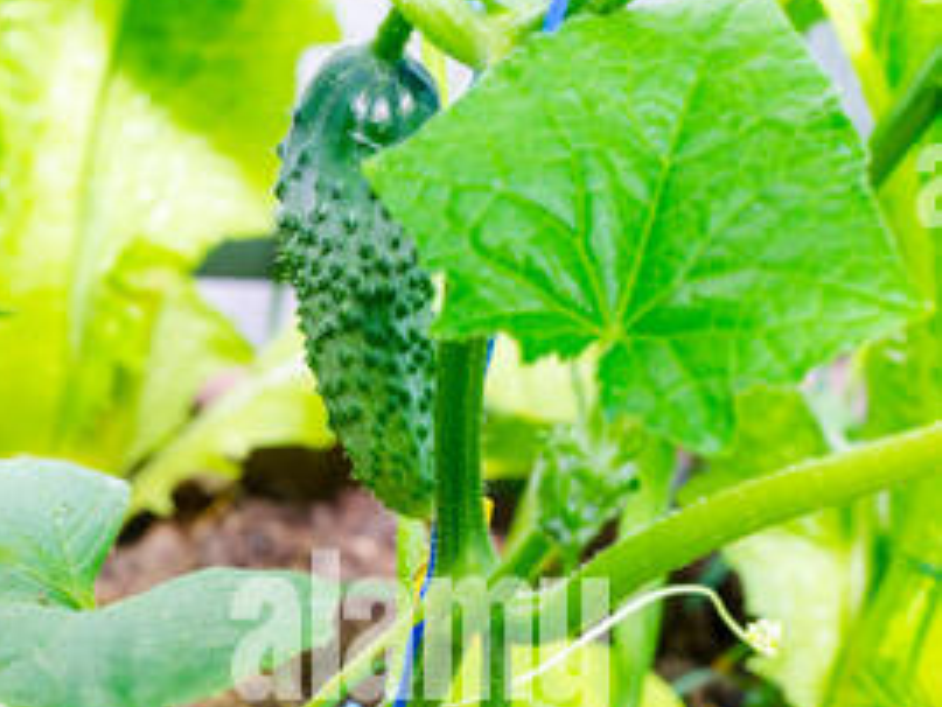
the large green leaf near (x=660, y=208) camera depth (millimeters): 484
depth offset the spot at (x=456, y=516) relative to the spot at (x=78, y=684) (millimeters): 72
3D dist the spot at (x=341, y=327) to the large green leaf near (x=660, y=208) (millimeters): 80
